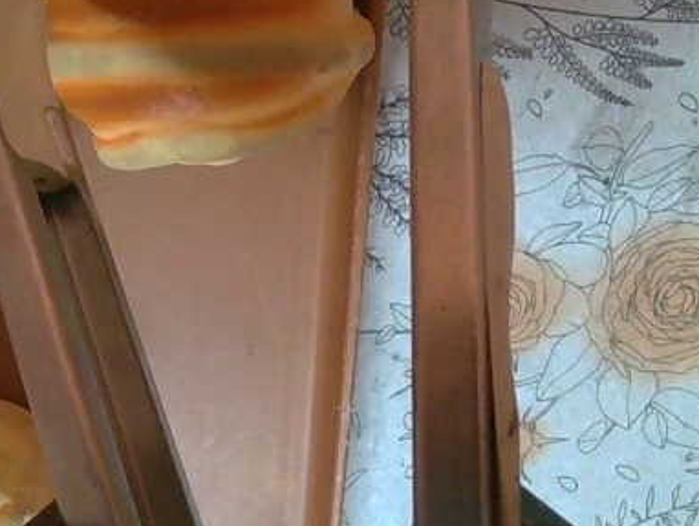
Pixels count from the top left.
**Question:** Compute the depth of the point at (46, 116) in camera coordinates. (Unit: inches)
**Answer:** Approximately 3.1 inches.

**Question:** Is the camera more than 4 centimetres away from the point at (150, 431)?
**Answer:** yes

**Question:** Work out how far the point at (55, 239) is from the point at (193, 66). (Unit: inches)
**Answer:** Around 2.2 inches, point to point.

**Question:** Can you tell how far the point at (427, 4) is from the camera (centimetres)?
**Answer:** It's 7.9 centimetres away.

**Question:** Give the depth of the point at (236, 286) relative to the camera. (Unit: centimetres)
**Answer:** The depth is 16.8 centimetres.

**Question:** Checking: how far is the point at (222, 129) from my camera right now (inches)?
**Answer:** It's about 4.9 inches away.

